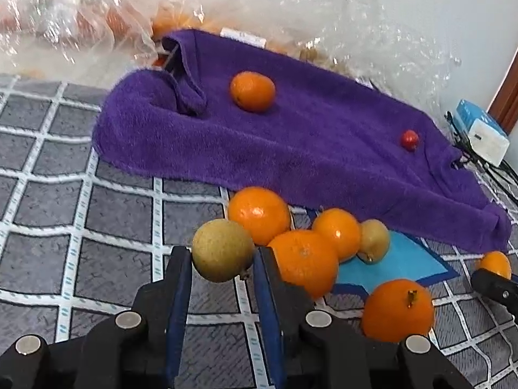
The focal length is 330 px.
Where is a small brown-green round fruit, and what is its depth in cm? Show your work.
Location: (222, 246)
Edges: (208, 222), (235, 276)
Apparent size = sqrt((235 - 208)**2 + (276 - 222)**2) = 60 px
Real size ~ 2.2 cm
Depth = focal length * real size / apparent size = 330 * 2.2 / 60 = 12.1 cm
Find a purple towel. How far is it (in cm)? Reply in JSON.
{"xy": [327, 146], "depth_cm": 28.8}
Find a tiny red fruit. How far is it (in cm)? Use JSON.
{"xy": [410, 139], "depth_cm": 33.8}
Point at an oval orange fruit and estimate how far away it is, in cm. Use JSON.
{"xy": [306, 259], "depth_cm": 15.3}
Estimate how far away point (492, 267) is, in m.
0.19
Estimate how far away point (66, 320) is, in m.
0.12
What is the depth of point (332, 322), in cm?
7.3
